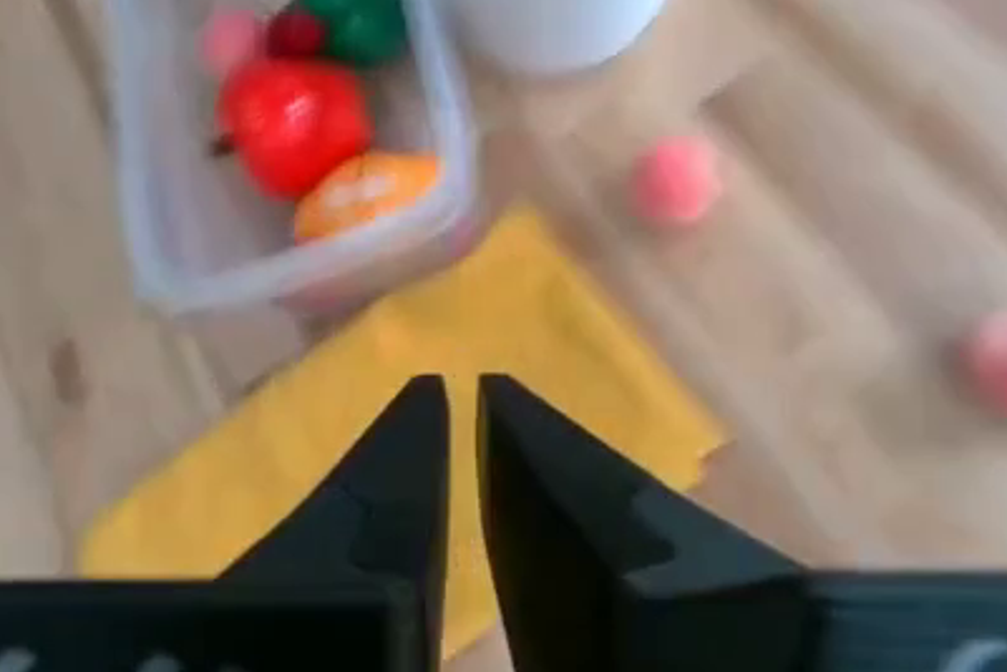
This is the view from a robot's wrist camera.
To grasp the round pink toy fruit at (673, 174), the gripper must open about 1.2 inches.
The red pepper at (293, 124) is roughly 2.2 inches across.
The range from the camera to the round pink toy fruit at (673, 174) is 11.2 inches.
